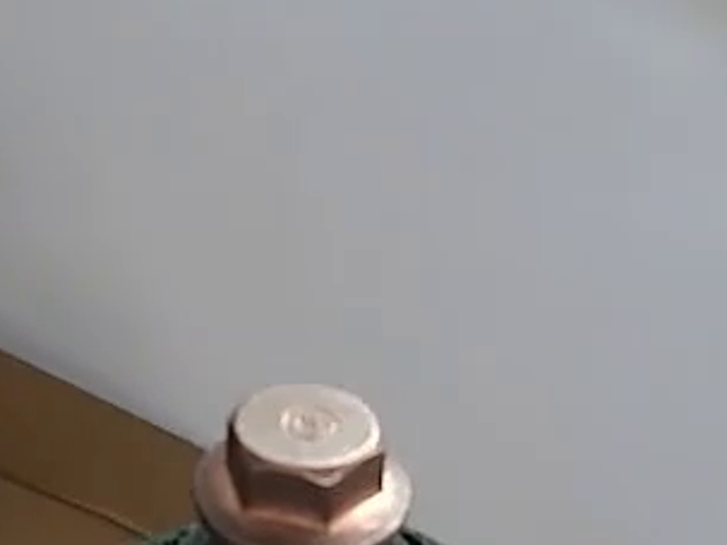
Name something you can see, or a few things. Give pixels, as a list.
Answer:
- copper bolt [303, 462]

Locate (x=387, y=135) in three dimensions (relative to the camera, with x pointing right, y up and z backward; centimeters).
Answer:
(0.6, 3.4, -27.6)

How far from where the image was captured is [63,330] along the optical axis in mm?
320

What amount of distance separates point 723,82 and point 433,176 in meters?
0.070

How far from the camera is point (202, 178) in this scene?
290 millimetres

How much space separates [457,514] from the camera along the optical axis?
12.38 inches

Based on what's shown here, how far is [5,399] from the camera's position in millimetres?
332

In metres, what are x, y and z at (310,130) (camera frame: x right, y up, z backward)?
(-0.013, 0.036, -0.280)

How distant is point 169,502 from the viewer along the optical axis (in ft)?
1.105

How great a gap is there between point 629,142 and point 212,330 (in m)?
0.123

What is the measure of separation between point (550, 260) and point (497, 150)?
32mm

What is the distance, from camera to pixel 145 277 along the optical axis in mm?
305

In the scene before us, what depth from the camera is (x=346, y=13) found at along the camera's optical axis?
0.880 ft

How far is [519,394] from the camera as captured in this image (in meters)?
0.296

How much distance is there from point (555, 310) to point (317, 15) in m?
0.095
